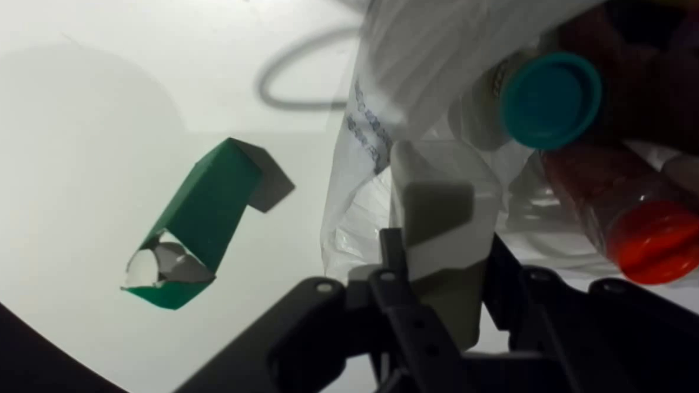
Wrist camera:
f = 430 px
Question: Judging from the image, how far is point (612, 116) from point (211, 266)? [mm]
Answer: 228 millimeters

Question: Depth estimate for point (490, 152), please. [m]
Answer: 0.291 meters

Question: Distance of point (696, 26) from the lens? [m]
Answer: 0.215 meters

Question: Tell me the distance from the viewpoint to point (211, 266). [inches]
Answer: 8.2 inches

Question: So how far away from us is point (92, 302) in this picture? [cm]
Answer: 38.2 centimeters

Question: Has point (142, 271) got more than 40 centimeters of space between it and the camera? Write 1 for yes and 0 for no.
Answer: 0

